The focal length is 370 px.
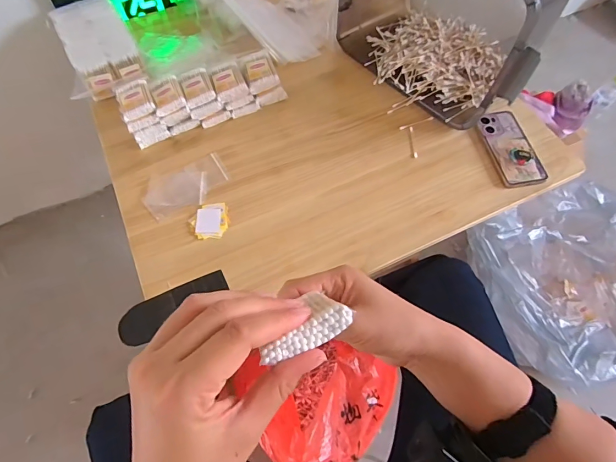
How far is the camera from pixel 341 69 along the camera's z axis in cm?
77.6

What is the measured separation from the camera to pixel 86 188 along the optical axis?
1.576m

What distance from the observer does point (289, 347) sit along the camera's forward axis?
0.708ft

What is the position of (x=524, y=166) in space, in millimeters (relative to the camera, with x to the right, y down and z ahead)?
(379, -113, 657)

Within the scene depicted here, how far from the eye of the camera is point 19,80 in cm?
139.0

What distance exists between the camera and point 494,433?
0.938 ft

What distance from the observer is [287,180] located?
670 millimetres

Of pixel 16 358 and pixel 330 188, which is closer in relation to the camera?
pixel 330 188

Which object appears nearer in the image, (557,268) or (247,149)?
(247,149)

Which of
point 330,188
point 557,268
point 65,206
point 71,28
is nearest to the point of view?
point 330,188

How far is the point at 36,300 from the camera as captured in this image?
3.793ft

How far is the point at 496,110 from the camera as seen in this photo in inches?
29.12

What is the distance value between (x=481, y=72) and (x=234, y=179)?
507 millimetres

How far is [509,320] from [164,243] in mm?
815

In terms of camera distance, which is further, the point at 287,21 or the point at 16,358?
the point at 16,358

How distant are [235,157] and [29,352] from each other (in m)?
0.936

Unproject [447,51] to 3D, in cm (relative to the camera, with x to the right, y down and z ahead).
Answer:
(26.6, -34.2, 71.6)

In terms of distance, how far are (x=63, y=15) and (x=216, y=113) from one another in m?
0.385

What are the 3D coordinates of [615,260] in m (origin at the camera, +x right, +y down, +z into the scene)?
(0.882, 0.085, 1.077)

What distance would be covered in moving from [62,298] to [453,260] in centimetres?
115.4

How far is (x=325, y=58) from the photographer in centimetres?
78.3

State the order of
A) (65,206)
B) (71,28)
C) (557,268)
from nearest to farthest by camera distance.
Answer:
(71,28), (557,268), (65,206)

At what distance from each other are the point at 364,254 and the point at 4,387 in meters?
1.117
